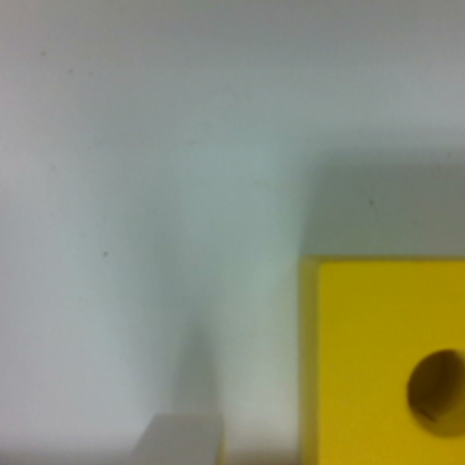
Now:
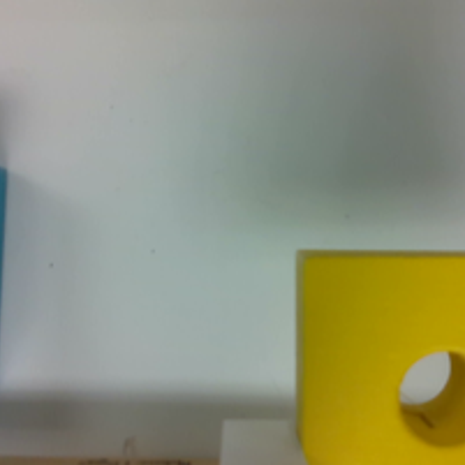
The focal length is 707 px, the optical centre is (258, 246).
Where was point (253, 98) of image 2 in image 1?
[244, 39]
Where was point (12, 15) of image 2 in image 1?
out of view
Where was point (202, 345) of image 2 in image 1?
[177, 385]
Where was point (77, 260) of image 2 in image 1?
out of view
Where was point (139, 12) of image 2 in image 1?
out of view
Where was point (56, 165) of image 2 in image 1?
out of view
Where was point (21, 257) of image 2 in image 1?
out of view
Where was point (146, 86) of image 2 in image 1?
[94, 23]
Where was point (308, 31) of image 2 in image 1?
out of view
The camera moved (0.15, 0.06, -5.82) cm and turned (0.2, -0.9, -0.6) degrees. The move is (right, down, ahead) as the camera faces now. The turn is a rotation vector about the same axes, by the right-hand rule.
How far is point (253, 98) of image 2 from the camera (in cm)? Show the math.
Same point in image 1: (244, 39)
Lens distortion: small
Without the rotation = (244, 39) rotated by (-0.2, 0.9, 0.6) degrees = (257, 42)
Disparity in y = 42 - 98 = -56 px
Pixels from centre = 42 - 246 = -204 px
Depth = (focal length × move down - pixels from centre × move ahead) / disparity = (707 × 0.06 - (-204) × (-5.82)) / (-56) = (42.42 - 1187.28) / (-56) = -1144.86 / (-56) = 20.4 cm
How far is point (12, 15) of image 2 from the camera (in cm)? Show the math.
Same point in image 1: out of view, so can't triangulate
Depth ≈ 20.4 cm
